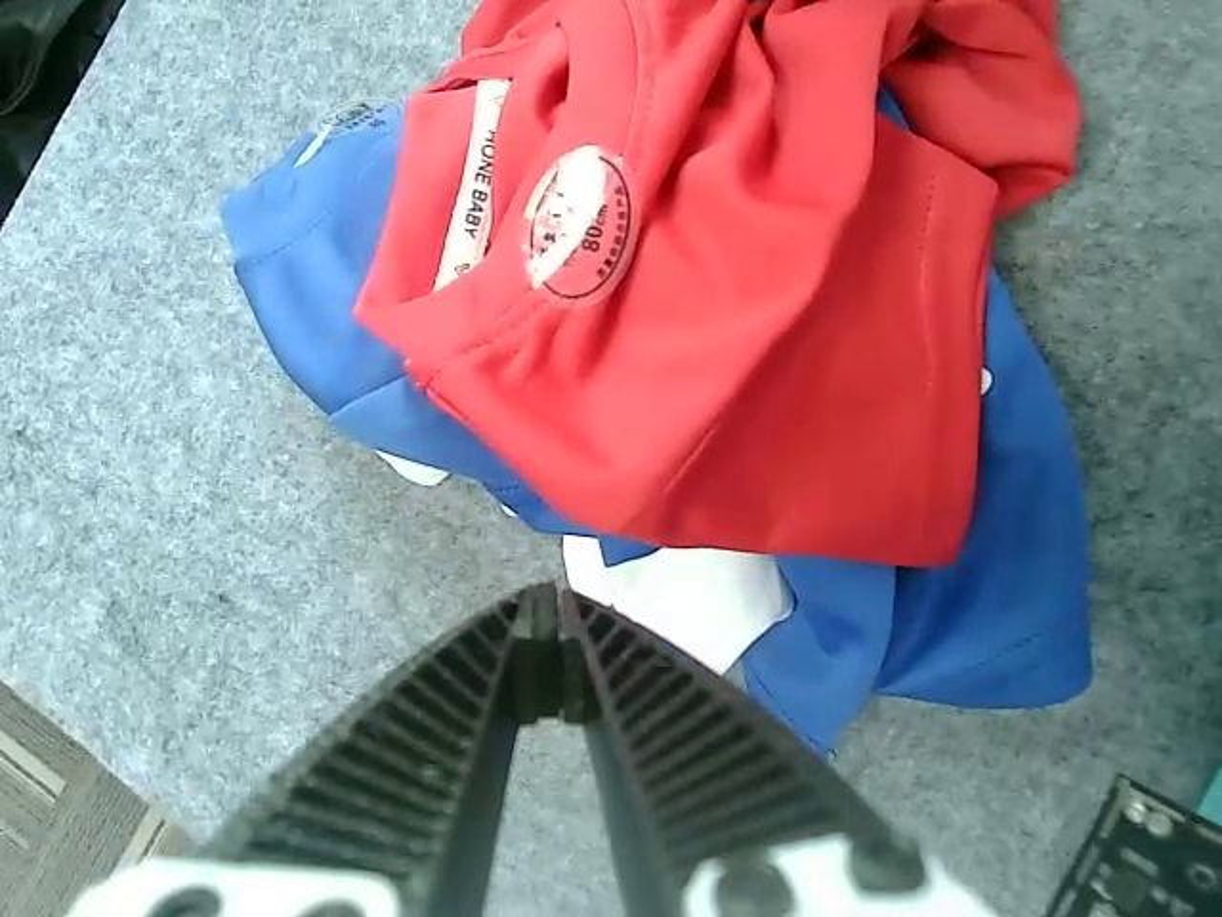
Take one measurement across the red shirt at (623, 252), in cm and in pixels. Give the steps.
True span ~ 15.1 cm
Opposite edges: (385, 232), (982, 283)
Span in pixels = sqrt((982 - 385)**2 + (283 - 232)**2) = 599 px
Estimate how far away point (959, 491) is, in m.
0.219
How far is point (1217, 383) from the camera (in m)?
0.255
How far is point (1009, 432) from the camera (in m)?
0.230
